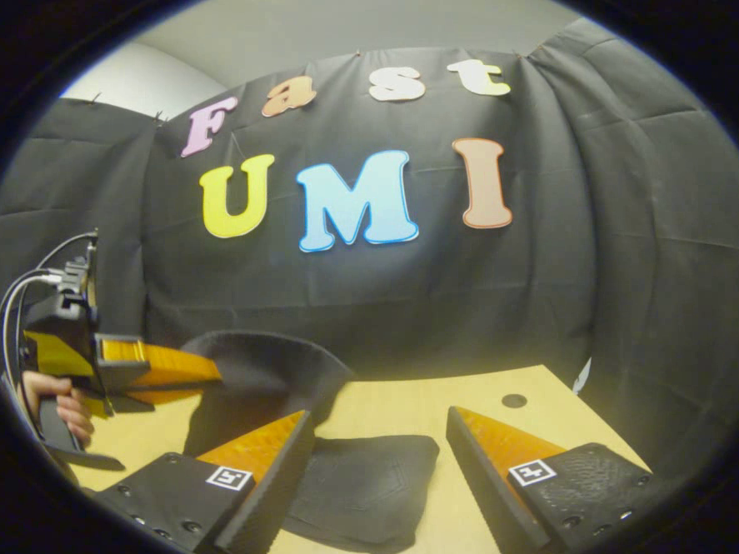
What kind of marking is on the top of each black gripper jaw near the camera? Each one has a small square black-and-white marker that looks like a printed code.
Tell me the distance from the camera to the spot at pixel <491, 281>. 709 mm
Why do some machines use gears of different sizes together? Pairing gears of different sizes lets a machine trade speed for turning force, or the other way around.
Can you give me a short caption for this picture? A fisheye view of two gripper jaws over dark fabric, with colorful cutout letters hanging behind.
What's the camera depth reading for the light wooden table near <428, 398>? 511 mm
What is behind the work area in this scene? Black cloth is hung up like a curtain around the work area.
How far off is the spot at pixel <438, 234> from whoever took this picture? 705 mm
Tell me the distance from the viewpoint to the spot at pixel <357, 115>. 735 mm
